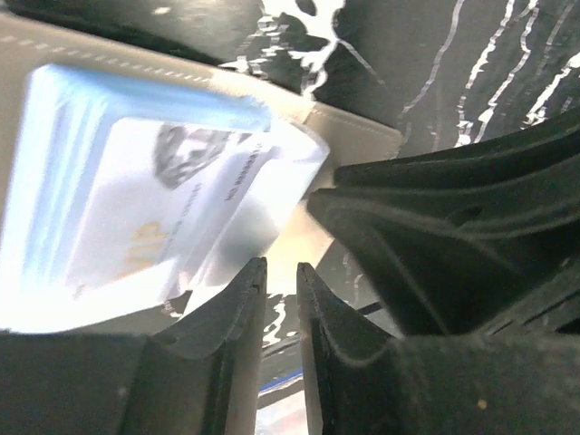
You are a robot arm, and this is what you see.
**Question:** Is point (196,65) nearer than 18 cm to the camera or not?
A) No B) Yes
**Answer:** B

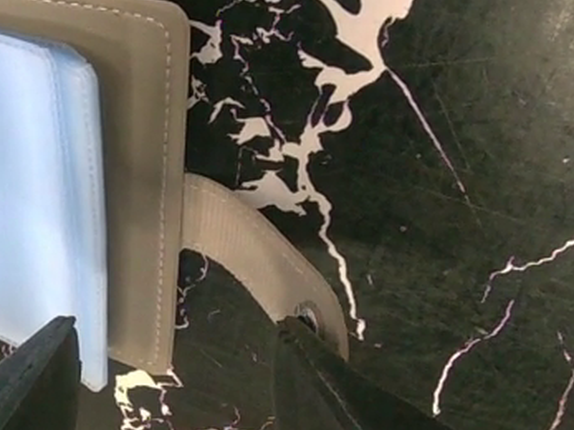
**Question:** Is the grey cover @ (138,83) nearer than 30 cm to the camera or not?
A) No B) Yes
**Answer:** B

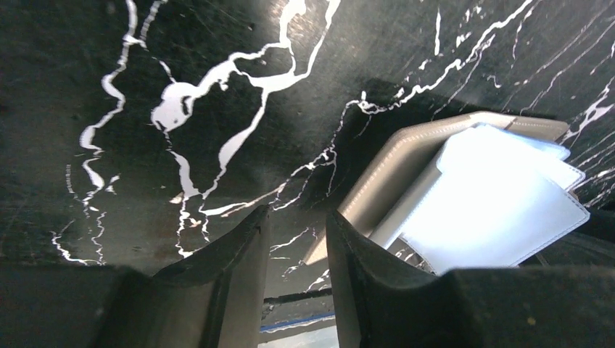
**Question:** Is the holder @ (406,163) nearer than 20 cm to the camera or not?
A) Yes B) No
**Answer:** A

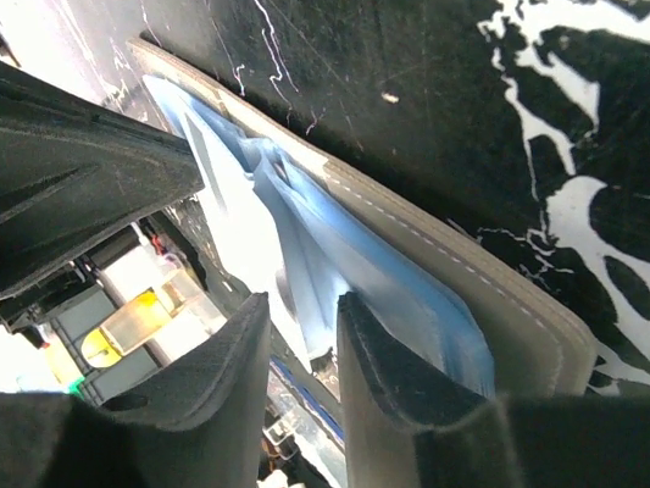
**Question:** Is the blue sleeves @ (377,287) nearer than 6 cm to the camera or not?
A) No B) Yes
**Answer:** A

